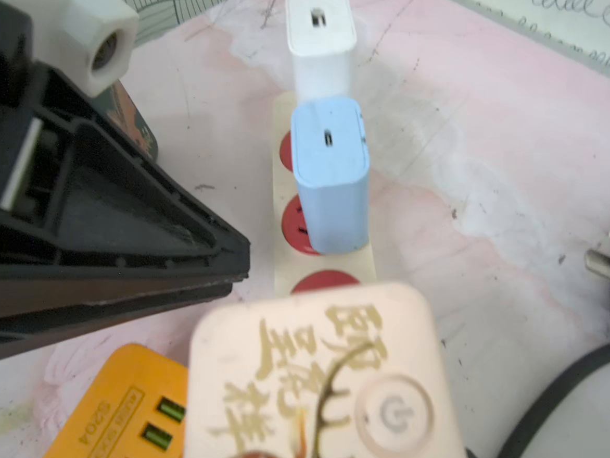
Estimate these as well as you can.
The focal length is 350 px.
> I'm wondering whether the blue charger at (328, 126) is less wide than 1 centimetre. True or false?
False
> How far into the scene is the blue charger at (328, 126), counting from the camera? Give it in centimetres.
~13.6 centimetres
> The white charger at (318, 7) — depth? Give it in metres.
~0.143 metres
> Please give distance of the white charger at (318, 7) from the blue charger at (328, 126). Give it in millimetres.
~49 millimetres
